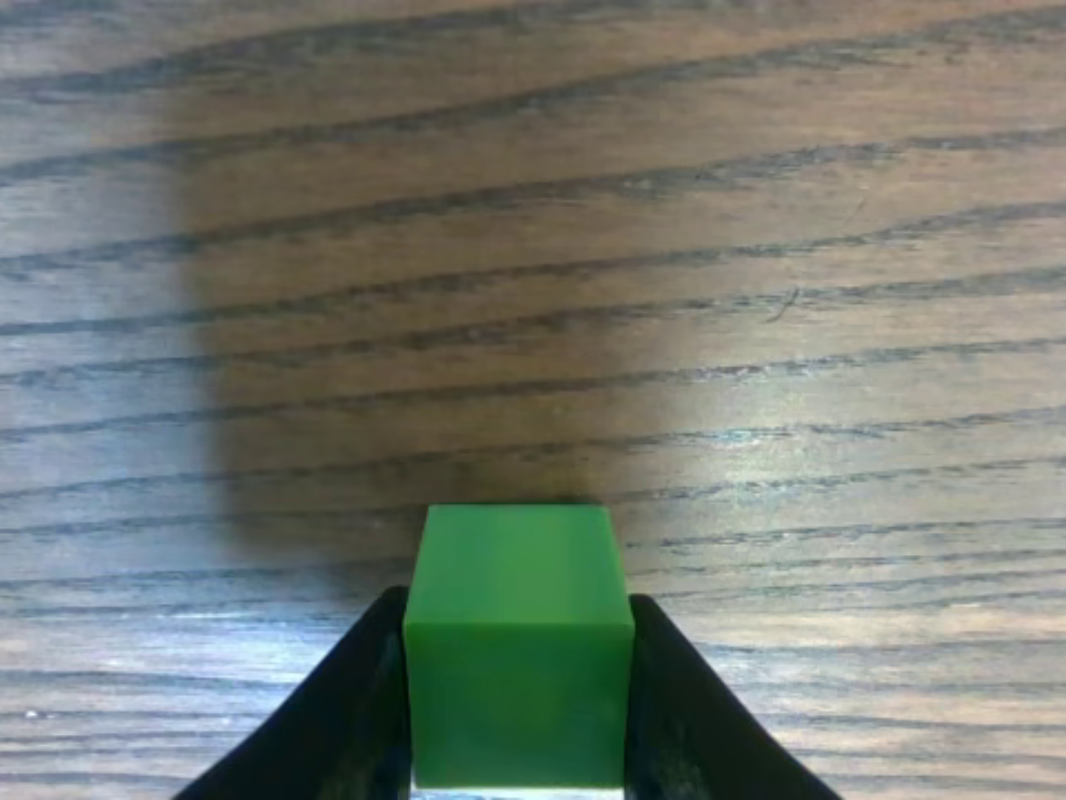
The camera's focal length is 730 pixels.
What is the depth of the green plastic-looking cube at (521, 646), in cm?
8.4
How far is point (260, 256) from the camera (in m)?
0.10
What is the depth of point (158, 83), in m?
0.09
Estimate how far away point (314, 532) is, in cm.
11.1
